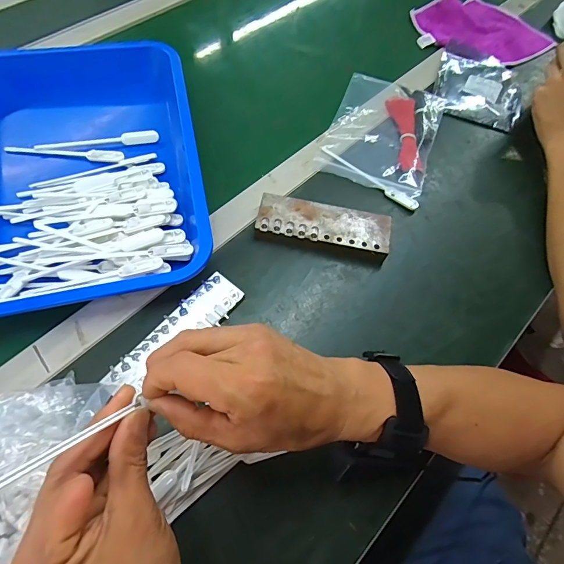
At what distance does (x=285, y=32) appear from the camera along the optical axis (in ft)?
2.002

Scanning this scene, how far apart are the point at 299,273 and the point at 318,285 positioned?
0.026 meters

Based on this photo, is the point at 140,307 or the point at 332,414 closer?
the point at 332,414

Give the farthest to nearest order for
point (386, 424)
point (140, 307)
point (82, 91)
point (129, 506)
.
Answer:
point (82, 91) → point (140, 307) → point (386, 424) → point (129, 506)

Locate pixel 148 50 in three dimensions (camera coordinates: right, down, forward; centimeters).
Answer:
(-17.7, -30.7, 50.6)

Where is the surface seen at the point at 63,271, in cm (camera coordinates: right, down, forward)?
(-22.0, -1.0, 38.3)

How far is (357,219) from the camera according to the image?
0.432 metres

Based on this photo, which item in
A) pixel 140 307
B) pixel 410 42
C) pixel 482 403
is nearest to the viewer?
pixel 482 403

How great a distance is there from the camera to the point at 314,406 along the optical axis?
0.246 meters

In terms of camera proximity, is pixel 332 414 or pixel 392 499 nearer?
pixel 332 414

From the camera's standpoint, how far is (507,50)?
587 mm

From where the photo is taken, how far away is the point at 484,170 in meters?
0.507

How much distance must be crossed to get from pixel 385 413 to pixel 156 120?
438 mm

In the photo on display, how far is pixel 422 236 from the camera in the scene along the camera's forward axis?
45.3 centimetres

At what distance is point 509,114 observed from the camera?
0.536m

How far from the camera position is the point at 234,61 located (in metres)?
0.570

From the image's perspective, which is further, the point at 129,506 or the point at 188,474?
the point at 188,474

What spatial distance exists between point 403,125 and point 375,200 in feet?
0.442

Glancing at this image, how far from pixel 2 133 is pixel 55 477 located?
1.522 ft

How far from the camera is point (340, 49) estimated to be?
1.930 feet

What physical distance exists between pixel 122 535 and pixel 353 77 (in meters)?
0.594

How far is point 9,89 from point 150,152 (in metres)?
0.209

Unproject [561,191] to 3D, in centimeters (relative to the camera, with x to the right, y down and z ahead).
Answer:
(32.6, -10.6, 44.5)
